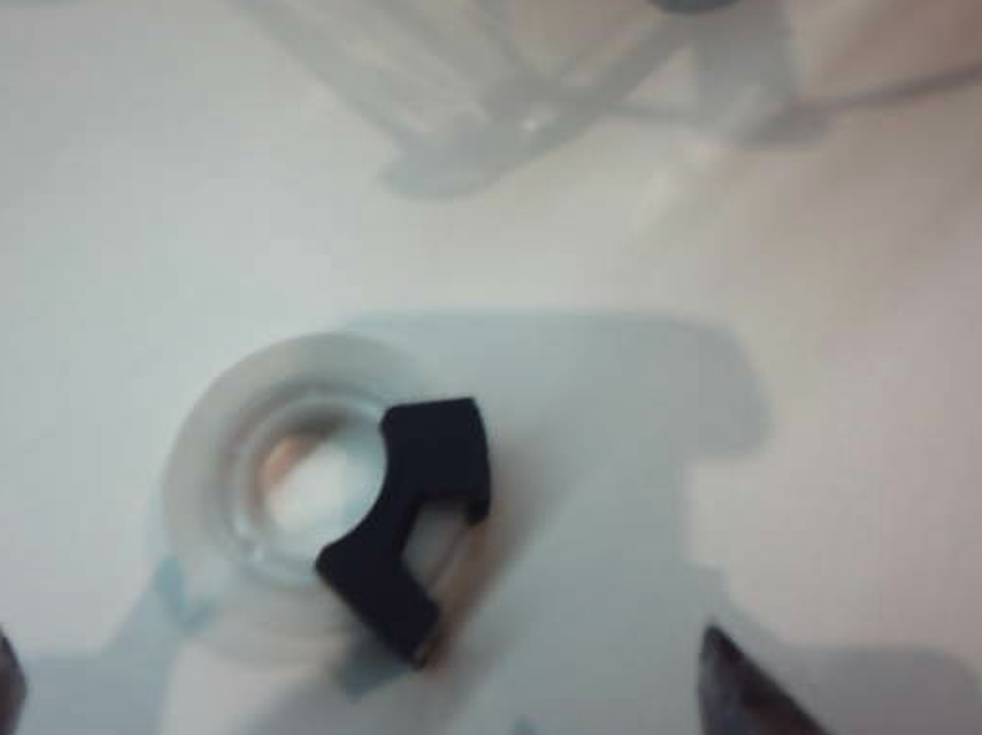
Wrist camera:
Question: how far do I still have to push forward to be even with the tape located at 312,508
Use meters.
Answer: 0.051 meters

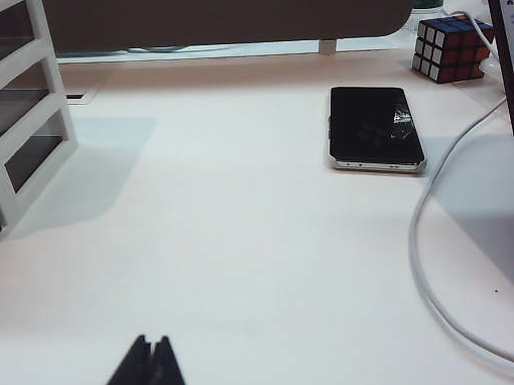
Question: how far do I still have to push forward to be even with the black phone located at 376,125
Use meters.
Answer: 0.338 meters

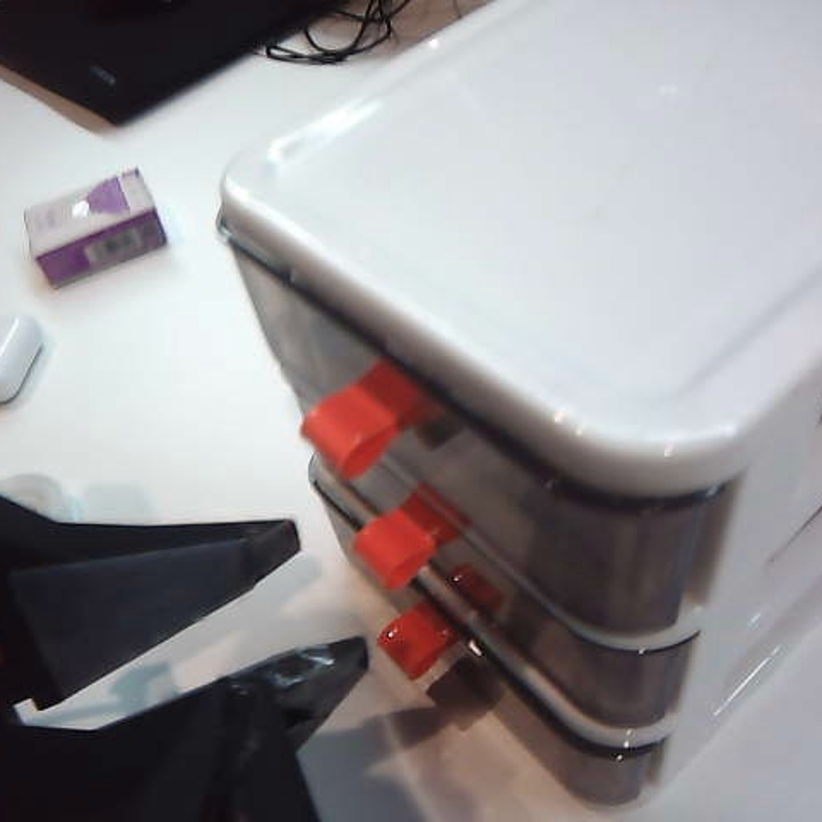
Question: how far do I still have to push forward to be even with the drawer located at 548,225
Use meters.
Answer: 0.082 meters

